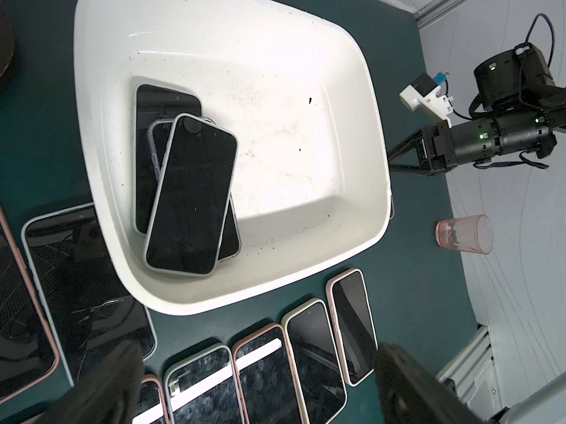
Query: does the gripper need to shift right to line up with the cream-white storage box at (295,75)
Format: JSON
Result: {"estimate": true}
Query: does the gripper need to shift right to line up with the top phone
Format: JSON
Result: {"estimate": false}
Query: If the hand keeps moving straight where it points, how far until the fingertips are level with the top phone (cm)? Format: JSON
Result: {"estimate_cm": 17.6}
